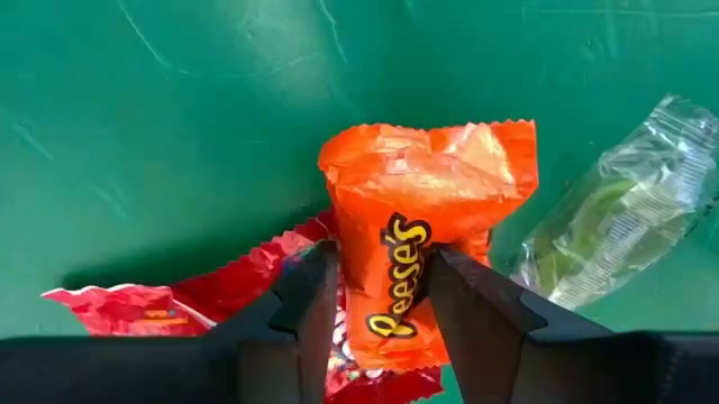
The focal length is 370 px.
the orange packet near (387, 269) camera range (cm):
9.2
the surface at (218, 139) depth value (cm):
9.9
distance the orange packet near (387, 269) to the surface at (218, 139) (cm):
5.7
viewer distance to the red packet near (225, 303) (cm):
11.3
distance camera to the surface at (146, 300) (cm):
11.5
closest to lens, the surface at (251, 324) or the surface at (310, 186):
surface at (251, 324)
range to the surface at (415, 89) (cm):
9.2
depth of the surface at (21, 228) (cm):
11.3
